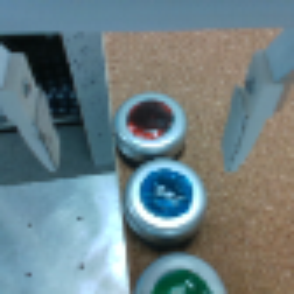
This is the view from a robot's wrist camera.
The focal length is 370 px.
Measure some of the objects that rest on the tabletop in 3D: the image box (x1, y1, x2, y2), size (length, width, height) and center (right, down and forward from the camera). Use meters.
blue glitter jar: [122, 158, 206, 245], [0.066, 0.066, 0.043], [0.015, 0.051, 0.311] m

